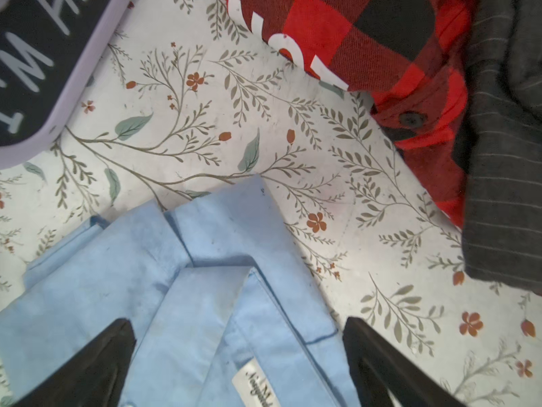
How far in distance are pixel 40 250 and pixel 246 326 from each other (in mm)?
171

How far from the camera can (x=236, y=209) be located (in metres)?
0.165

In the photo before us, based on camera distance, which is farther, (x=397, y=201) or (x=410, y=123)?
(x=397, y=201)

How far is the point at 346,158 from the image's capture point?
17.6 centimetres

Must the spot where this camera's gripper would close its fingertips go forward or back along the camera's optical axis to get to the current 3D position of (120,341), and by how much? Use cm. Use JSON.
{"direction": "back", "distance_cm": 1.9}

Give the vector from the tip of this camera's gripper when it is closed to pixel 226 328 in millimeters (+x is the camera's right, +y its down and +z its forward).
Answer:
(-21, 34, 66)

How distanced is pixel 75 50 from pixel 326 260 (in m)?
0.225

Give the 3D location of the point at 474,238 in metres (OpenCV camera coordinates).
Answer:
(0.107, 0.018, 0.136)

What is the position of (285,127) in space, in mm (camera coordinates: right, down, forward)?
(10, -54, 174)

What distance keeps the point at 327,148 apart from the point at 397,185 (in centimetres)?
5.6

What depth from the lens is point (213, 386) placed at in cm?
16.1

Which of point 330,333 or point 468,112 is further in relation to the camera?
point 330,333

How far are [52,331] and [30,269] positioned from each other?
46mm

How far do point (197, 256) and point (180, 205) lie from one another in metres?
0.038

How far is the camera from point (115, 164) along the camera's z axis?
16.4cm

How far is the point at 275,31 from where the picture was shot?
0.484 ft

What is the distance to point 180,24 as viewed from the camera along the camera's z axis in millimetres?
171

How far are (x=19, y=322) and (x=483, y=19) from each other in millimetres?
336

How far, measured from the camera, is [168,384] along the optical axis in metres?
0.147

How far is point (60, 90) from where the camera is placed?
0.142 m

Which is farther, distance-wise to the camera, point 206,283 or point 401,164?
point 401,164

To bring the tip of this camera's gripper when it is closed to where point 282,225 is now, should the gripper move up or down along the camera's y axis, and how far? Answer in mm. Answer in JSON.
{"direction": "up", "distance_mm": 35}

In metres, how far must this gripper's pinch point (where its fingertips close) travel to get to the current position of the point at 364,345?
0.046

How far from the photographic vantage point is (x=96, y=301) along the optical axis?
148 mm

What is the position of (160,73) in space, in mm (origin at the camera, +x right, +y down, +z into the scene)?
(-88, -96, 169)
